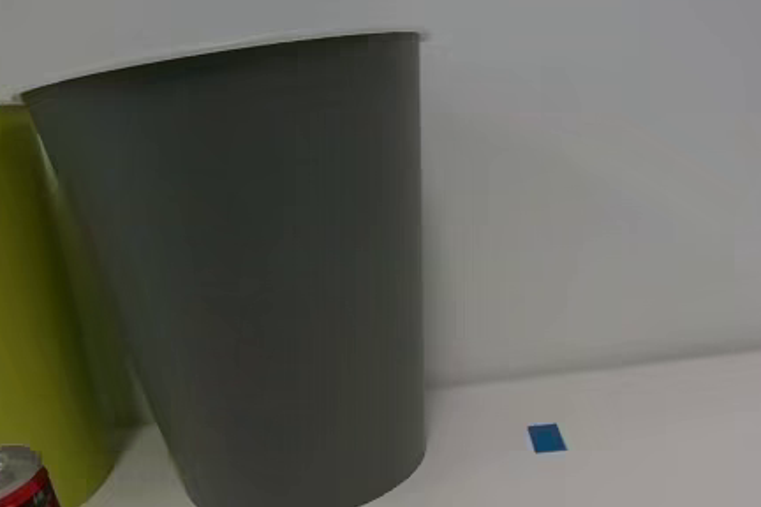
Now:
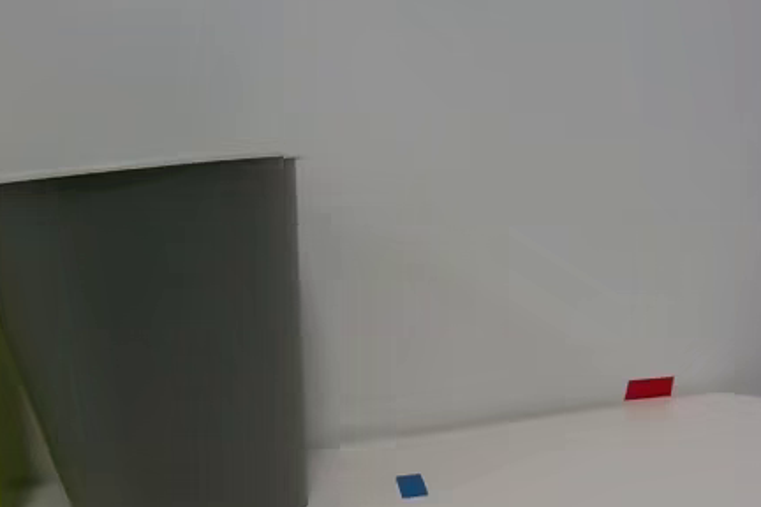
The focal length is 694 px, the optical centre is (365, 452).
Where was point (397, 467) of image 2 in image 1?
[531, 415]
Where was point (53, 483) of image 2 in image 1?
[152, 424]
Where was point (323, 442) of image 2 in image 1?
[443, 385]
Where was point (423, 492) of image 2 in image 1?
[559, 446]
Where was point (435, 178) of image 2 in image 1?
[588, 66]
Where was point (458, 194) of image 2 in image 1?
[616, 85]
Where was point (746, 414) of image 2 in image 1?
out of view
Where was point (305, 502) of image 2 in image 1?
[422, 453]
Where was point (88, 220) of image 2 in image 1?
[173, 119]
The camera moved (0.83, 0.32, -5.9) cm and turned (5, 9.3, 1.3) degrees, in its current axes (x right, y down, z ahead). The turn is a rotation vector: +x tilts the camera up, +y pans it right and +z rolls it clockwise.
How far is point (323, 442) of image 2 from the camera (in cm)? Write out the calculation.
Match in image 1: (443, 385)
Lens distortion: small
With the camera's turn undone = (443, 385) rotated by (-5, -9.3, -1.3) degrees = (329, 446)
Disparity in x = 329 - 323 = 6 px, too small to triangulate
Depth ≈ 59.7 cm
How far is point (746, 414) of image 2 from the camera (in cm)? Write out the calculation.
Match in image 1: out of view, so can't triangulate
Depth ≈ 57.3 cm
